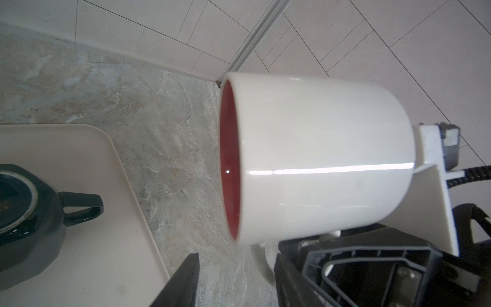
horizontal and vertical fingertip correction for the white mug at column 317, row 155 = Right: 1.2 in / up: 2.3 in.
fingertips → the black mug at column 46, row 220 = 6.2 in.
